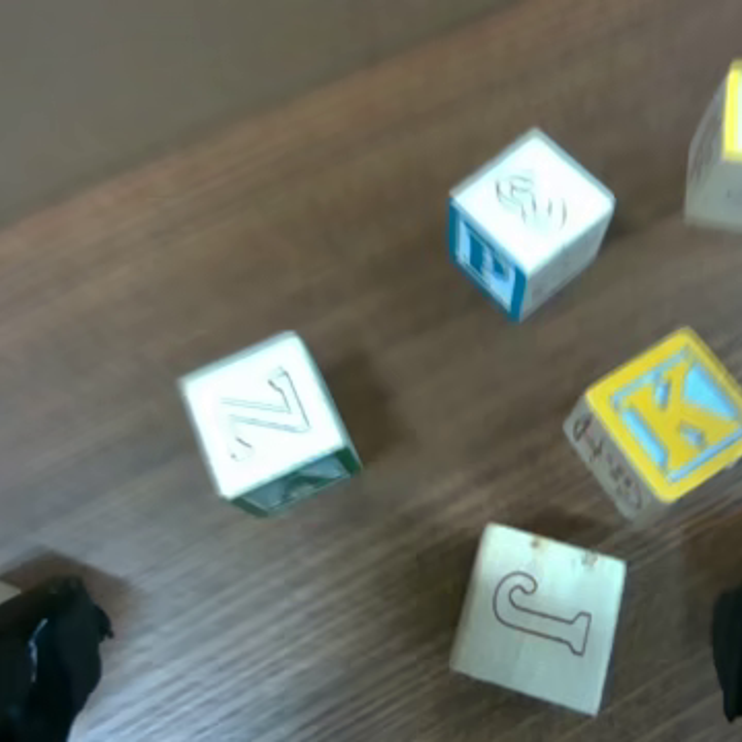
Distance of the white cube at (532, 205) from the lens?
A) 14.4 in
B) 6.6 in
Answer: B)
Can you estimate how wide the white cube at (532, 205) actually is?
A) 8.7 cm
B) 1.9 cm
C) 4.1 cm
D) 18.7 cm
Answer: C)
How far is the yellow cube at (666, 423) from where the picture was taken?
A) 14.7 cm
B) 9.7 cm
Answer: A)
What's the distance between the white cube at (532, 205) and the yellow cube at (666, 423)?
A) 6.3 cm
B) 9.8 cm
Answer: A)
